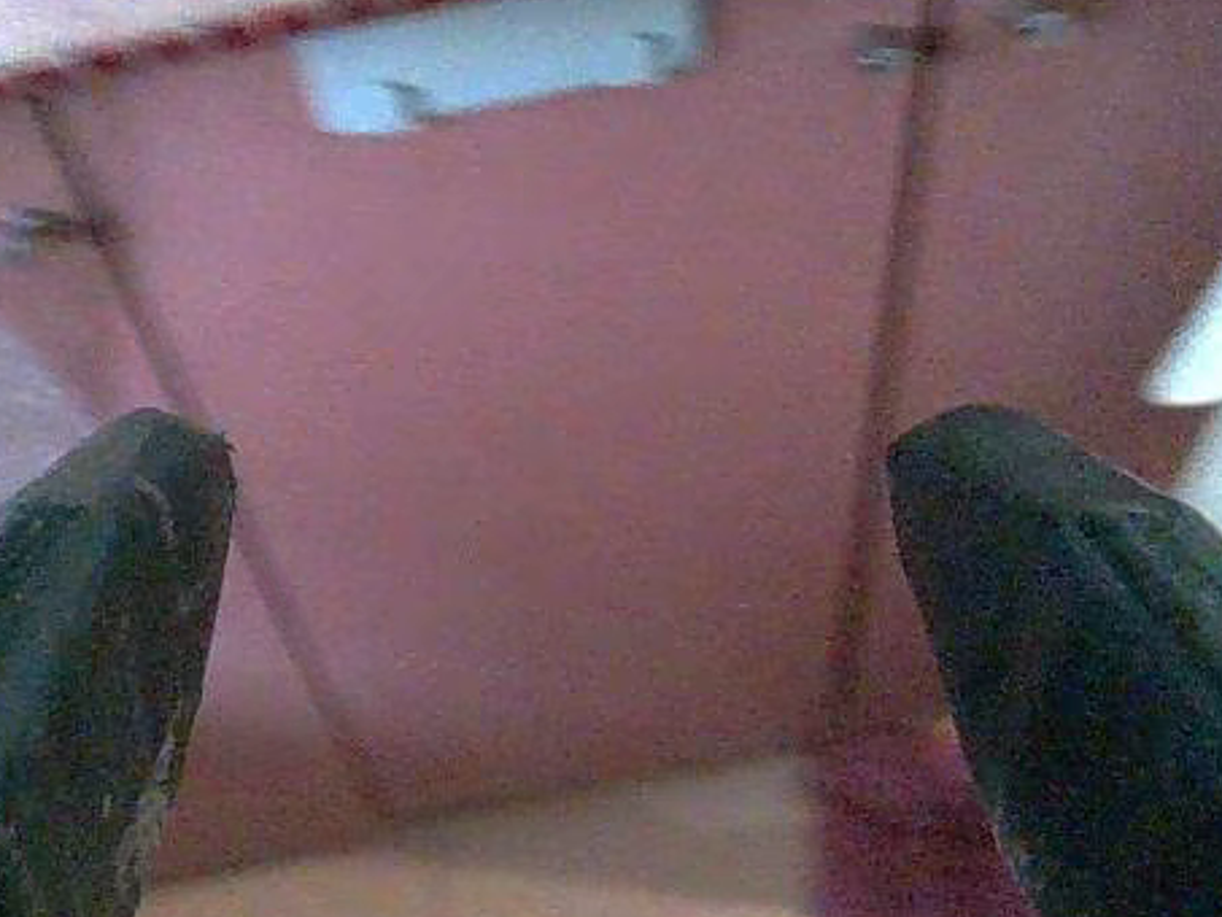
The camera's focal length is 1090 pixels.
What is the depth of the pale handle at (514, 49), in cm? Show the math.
Real size ≈ 15.4 cm
Edge pixels: (306, 90), (707, 13)
Size in pixels = √((707 - 306)² + (90 - 13)²) = 408 px
Depth = focal length · real size / size in pixels = 1090 · 15.4 / 408 = 41.1 cm
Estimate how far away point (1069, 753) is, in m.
0.072
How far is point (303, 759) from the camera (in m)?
0.783
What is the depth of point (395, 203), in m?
0.458
